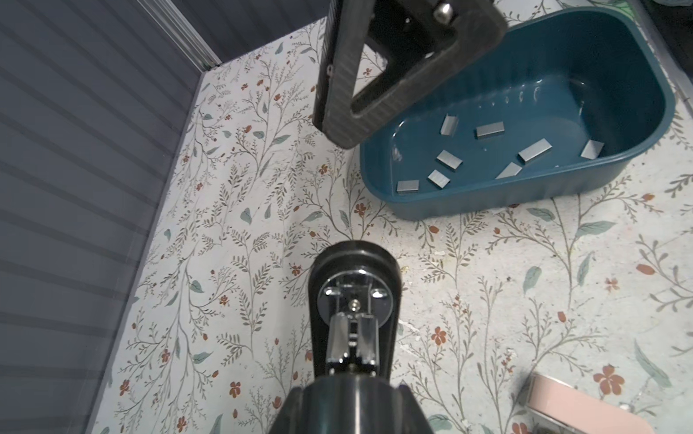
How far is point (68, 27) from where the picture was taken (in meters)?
0.50

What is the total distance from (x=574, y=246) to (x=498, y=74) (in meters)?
0.19

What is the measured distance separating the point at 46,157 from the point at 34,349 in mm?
254

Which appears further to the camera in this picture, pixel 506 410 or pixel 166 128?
pixel 166 128

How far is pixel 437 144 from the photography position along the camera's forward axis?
359 millimetres

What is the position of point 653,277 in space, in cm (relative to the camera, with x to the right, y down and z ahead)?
(24.1, 4.5, 23.0)

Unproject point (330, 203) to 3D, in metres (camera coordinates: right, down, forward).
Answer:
(-0.021, -0.016, 0.394)

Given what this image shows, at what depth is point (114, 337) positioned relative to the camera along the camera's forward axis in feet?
1.59

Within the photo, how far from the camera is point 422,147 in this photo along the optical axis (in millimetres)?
366

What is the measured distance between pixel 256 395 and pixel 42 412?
1.061 feet

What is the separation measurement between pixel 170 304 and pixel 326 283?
426mm

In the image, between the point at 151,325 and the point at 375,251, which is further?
the point at 151,325

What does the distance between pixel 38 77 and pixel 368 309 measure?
24.47 inches

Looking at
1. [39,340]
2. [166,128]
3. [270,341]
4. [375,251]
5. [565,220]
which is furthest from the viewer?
[166,128]

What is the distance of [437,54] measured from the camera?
0.413ft

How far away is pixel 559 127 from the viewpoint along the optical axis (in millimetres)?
309

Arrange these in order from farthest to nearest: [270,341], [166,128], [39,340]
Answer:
[166,128], [39,340], [270,341]

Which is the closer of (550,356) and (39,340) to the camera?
(550,356)

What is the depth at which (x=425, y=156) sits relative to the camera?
0.36 m

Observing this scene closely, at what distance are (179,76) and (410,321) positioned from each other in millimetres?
715

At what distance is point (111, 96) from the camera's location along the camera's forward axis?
0.55 m

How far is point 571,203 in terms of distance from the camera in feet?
0.91

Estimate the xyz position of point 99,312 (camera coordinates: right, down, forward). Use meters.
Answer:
(-0.394, 0.143, 0.471)
